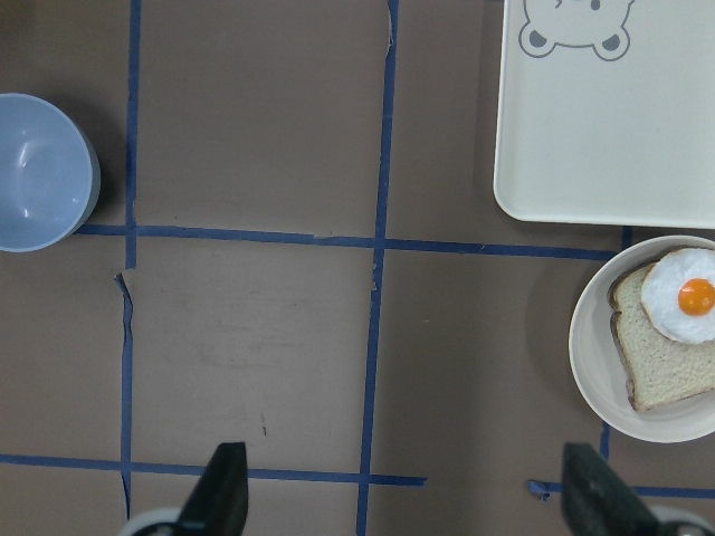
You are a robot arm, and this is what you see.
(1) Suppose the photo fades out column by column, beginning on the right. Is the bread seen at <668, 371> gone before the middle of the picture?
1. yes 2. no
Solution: 1
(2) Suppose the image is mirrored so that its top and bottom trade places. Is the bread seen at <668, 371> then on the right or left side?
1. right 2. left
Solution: 1
